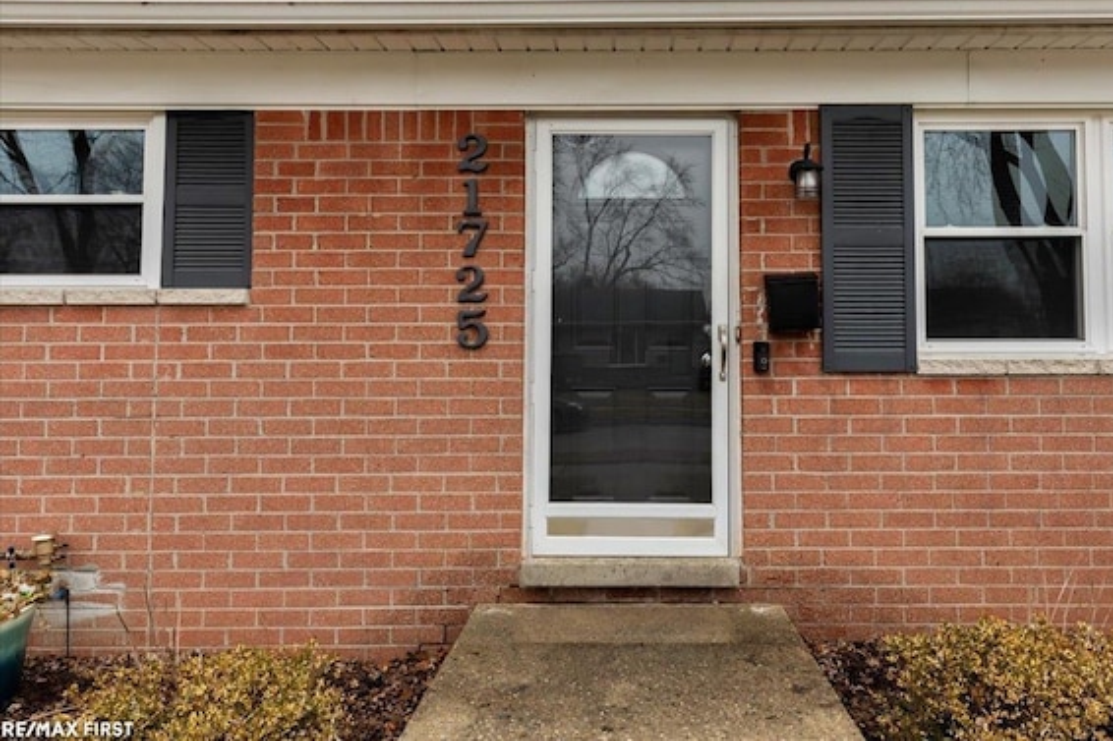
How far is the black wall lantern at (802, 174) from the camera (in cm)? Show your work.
Endpoints: (808, 142), (806, 200)
Actual size: about 26.8 cm
Size in pixels = sqrt((808 - 806)^2 + (200 - 142)^2) = 58 px
Focal length: about 750 px
Distance = focal length * actual size / size in pixels = 750 * 26.8 / 58 = 346.6 cm
